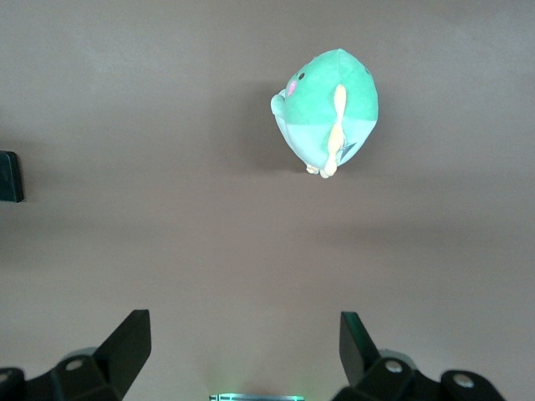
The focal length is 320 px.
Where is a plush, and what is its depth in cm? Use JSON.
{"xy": [326, 110], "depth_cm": 32.4}
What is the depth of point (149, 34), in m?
0.471
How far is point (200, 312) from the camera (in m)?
0.606
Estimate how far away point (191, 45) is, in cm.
47.3
